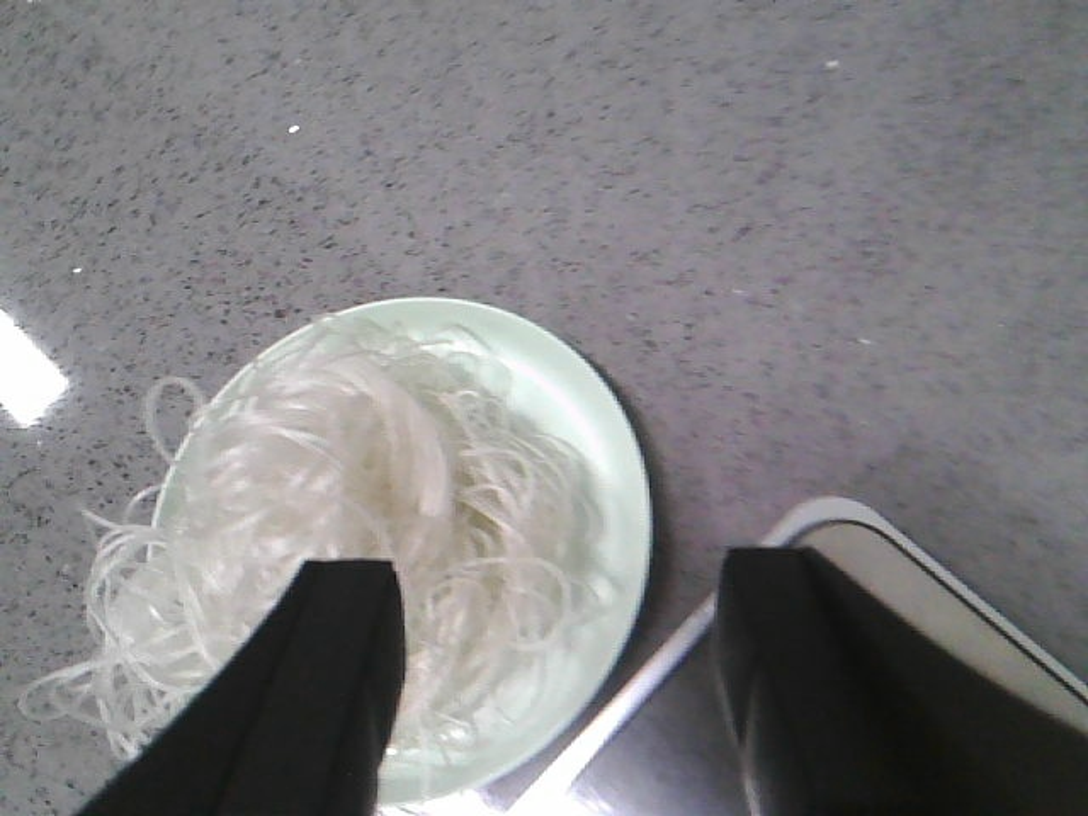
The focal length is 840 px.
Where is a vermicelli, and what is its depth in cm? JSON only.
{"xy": [374, 493], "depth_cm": 27.3}
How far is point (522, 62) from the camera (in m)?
0.390
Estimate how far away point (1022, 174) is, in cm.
34.5
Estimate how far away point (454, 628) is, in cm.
27.6
